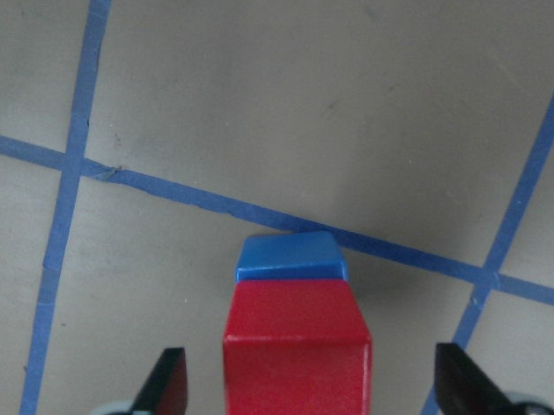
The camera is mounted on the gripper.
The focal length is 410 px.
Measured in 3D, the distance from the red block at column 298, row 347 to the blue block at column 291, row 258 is 5.7cm.
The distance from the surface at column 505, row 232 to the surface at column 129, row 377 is 23.5cm.
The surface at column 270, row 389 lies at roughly 13.8cm from the camera.
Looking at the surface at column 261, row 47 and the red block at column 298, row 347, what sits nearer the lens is the red block at column 298, row 347.
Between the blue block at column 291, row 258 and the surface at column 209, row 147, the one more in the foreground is the blue block at column 291, row 258.
